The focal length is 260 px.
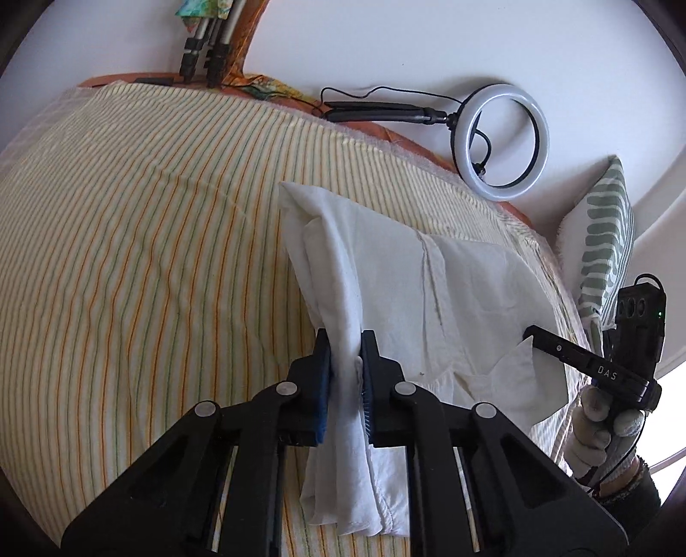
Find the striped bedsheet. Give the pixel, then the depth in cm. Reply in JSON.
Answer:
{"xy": [150, 257], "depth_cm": 13.4}

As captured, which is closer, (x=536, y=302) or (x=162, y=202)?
(x=162, y=202)

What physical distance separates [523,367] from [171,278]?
272 mm

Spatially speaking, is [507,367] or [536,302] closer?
[507,367]

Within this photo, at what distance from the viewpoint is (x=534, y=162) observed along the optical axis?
0.43 meters

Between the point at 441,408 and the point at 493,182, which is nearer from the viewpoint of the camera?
the point at 441,408

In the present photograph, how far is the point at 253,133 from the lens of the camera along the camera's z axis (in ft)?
0.79

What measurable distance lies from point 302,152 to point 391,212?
0.11 metres

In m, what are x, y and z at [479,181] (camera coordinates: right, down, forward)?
(0.262, -0.171, 0.444)

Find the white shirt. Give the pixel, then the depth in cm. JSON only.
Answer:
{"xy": [449, 295], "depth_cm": 19.8}

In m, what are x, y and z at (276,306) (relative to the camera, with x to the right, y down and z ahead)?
(-0.042, 0.023, 0.159)

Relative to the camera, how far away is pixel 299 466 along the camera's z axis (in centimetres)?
11.1

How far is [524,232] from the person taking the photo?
1.624 feet

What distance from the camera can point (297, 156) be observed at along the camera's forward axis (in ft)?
0.82

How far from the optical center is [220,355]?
127 millimetres

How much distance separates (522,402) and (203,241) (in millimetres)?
273

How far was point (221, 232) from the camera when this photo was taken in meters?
0.17

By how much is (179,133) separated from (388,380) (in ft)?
0.91

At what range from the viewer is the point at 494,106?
37.4 cm
